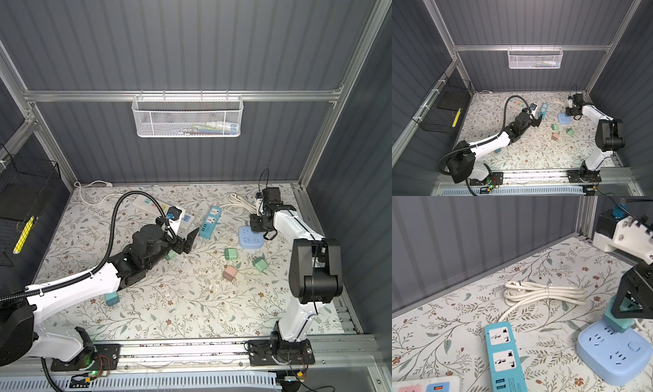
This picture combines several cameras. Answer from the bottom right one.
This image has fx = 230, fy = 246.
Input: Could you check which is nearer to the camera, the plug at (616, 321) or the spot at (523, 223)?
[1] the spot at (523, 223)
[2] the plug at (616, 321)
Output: 2
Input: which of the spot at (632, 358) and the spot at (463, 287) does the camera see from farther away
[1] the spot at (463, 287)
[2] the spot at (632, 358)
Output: 1
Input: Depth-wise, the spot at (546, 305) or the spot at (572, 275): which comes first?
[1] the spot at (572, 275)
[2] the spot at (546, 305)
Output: 2
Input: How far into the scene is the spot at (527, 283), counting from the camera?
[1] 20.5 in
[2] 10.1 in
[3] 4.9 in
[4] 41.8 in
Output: 1
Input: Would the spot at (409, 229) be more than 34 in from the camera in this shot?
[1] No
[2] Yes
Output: 1
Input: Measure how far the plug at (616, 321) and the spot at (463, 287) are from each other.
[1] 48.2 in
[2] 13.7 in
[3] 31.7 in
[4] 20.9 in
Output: 2
